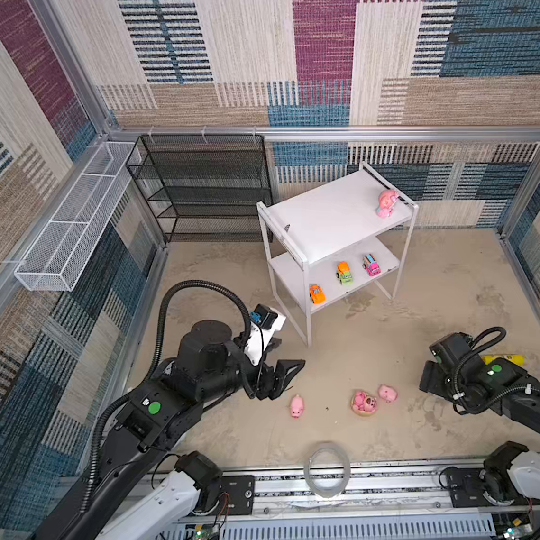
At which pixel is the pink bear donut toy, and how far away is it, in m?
(363, 404), 0.837 m
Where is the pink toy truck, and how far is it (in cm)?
(373, 269), 89.8 cm
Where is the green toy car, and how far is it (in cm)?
(343, 273), 88.2 cm
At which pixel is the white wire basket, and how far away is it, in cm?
(55, 260), 71.8 cm
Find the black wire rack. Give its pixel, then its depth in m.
(197, 187), 1.120 m
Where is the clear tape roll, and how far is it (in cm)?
(340, 452), 77.5 cm
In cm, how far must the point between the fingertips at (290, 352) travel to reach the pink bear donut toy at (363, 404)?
27.4
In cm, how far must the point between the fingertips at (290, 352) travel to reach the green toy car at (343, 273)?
27.6
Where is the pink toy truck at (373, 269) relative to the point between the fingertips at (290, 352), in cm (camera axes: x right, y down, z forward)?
18.8, -15.5, 22.2
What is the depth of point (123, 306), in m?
1.04
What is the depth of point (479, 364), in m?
0.65
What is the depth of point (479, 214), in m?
1.23
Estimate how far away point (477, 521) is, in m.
0.72
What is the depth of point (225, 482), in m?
0.76
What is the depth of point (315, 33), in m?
0.79
